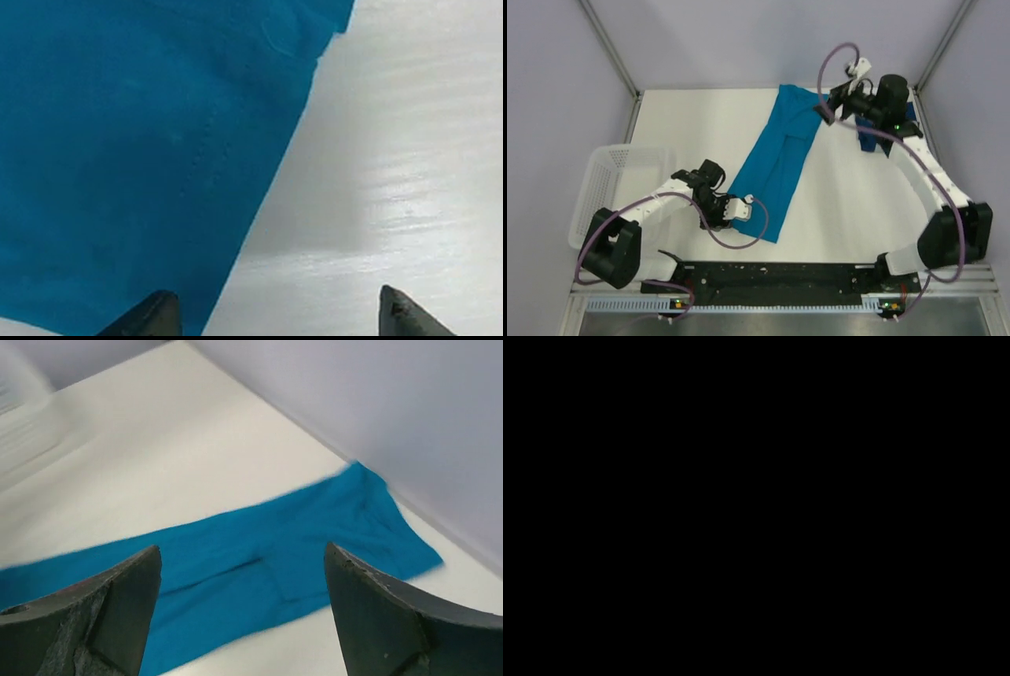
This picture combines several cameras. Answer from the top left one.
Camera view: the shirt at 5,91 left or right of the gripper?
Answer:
left
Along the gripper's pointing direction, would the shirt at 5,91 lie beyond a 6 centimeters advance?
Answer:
Nope
